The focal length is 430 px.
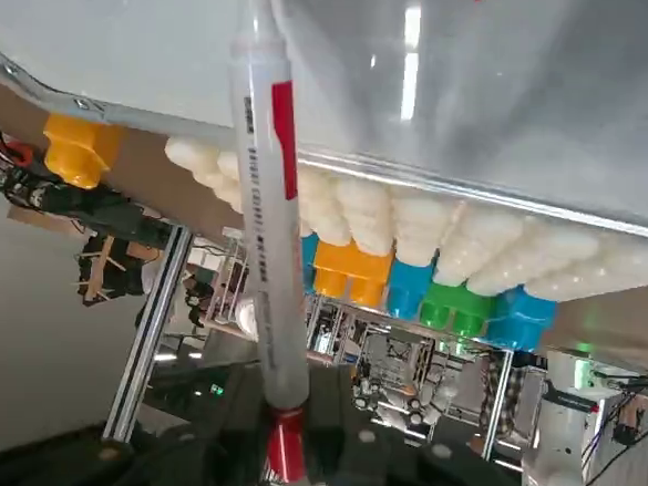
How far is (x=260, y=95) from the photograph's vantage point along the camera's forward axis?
0.090 m

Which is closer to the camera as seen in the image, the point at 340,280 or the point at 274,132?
the point at 274,132

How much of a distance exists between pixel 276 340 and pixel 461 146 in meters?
0.093

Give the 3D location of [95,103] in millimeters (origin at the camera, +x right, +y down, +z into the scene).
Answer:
(-114, -70, 212)

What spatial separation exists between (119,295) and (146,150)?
1.649 metres

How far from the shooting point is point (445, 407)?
338.5 centimetres

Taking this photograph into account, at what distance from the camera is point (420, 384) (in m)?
3.640

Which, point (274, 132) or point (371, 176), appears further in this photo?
point (371, 176)

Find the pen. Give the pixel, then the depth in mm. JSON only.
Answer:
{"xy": [263, 204], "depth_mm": 99}

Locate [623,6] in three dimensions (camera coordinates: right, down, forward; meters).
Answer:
(0.057, -0.045, 0.083)

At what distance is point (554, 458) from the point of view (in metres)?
1.099

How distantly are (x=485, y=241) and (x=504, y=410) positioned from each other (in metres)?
2.663

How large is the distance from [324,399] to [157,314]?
2.702 feet

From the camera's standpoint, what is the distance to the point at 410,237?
0.839 ft

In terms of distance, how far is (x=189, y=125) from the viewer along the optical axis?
201mm

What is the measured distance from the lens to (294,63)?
0.432 ft

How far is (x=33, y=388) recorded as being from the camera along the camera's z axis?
347.8 cm
